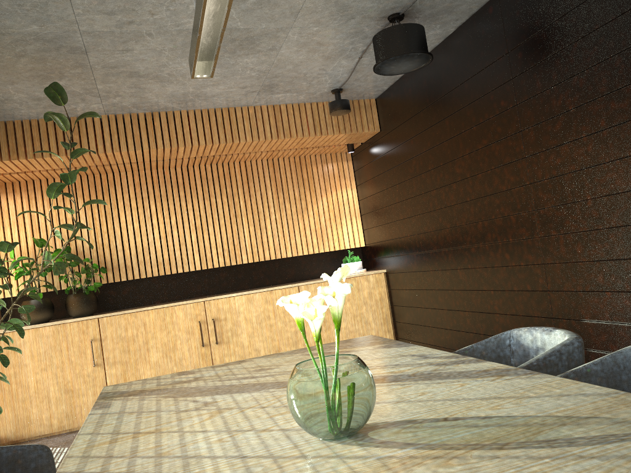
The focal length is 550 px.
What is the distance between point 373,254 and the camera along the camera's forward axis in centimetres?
782

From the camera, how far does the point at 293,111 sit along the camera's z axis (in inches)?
268

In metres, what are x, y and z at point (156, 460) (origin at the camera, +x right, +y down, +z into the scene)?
(-0.52, 0.74, 1.80)

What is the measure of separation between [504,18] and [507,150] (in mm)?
1078

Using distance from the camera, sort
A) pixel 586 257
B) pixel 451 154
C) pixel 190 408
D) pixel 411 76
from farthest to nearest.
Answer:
pixel 411 76
pixel 451 154
pixel 586 257
pixel 190 408

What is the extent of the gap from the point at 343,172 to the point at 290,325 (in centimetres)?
248

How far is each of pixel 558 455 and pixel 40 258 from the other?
6.84 metres

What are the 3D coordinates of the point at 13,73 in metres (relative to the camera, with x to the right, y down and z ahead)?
(-2.60, -1.40, 4.71)

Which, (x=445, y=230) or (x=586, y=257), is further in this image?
(x=445, y=230)

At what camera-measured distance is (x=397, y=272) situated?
23.4ft

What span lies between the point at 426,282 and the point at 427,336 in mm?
670

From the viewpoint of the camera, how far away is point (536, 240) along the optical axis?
4469 mm

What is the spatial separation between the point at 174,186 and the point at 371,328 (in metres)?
3.28

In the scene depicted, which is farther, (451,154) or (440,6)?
(451,154)

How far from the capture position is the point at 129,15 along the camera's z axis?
4.01 m

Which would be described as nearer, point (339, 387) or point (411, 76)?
point (339, 387)

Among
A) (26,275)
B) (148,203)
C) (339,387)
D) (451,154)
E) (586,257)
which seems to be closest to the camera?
(339,387)

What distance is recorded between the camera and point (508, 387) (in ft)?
6.73

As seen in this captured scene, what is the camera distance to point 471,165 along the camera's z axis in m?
5.22

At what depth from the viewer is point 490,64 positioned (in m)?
4.75

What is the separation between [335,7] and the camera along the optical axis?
14.3ft

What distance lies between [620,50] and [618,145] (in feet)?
1.96

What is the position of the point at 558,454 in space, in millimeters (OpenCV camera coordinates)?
(612, 548, 1375)
